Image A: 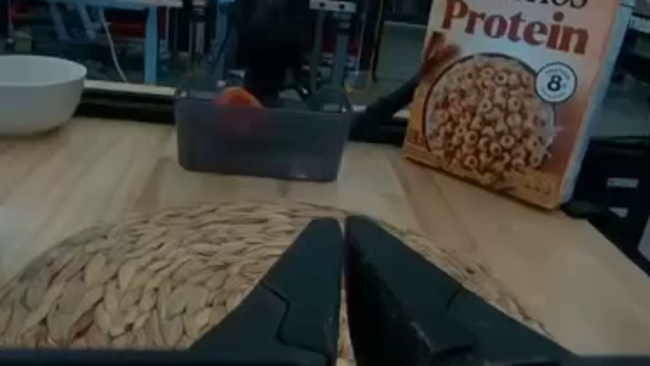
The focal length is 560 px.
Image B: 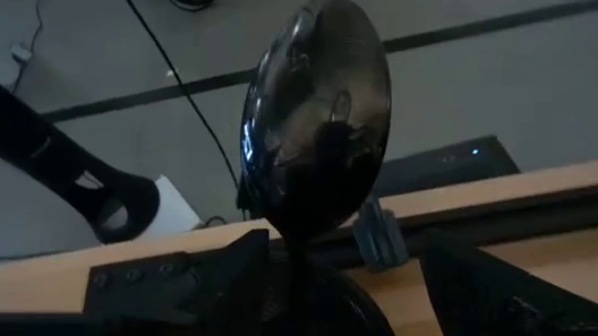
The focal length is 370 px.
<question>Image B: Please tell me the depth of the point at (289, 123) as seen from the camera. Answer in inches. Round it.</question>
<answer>Depth: 4 inches.</answer>
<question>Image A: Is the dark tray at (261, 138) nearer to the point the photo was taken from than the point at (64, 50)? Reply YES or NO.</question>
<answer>YES</answer>
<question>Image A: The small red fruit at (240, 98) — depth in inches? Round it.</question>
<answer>I'd say 25 inches.</answer>
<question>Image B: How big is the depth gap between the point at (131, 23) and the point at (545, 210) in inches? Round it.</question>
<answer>The point at (131, 23) sits 64 inches further back.</answer>
